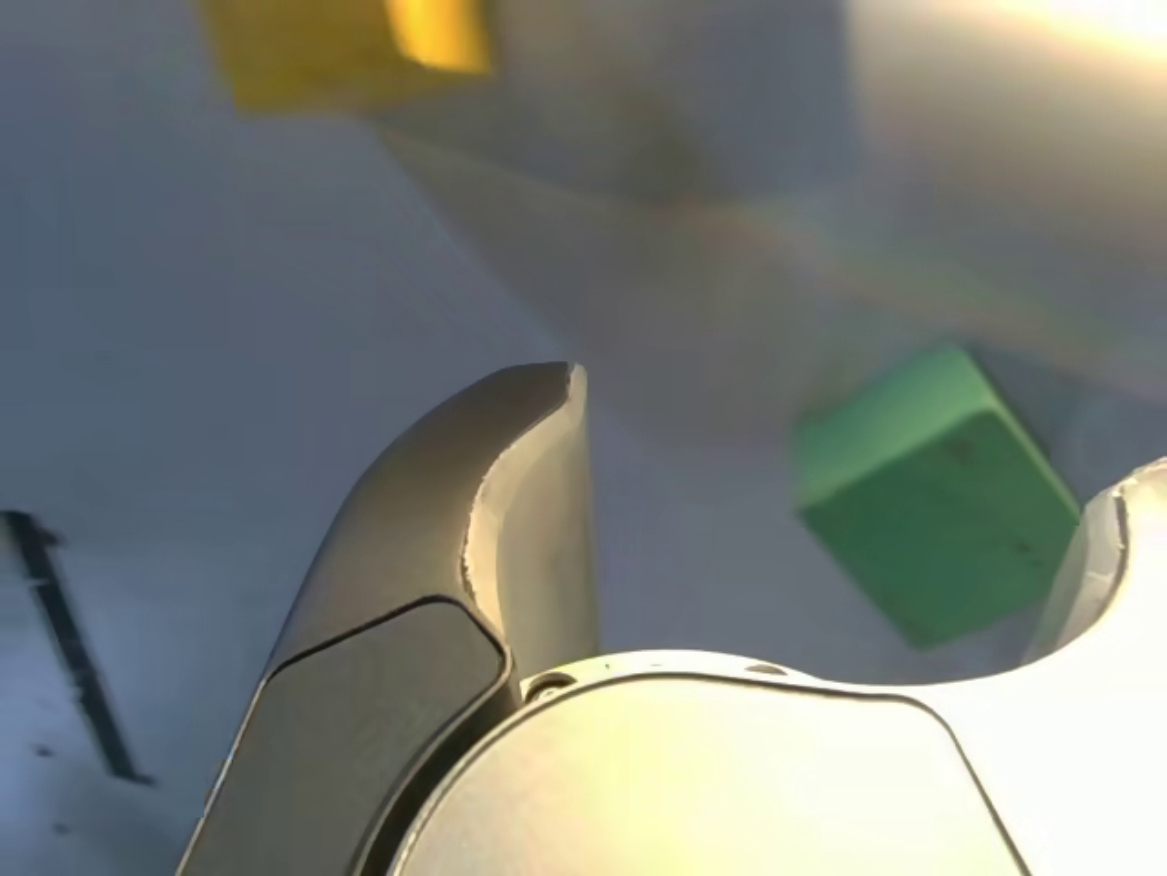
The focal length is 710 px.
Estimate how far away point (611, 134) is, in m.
0.16
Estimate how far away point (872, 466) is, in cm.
14.4
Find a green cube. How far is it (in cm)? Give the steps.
Location: (930, 493)
Edges: (857, 398), (1012, 610)
Size in pixels = sqrt((1012 - 857)^2 + (610 - 398)^2) = 263 px
Physical size: about 5.4 cm
Depth = focal length * physical size / size in pixels = 710 * 5.4 / 263 = 14.6 cm
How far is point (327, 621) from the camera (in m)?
0.07
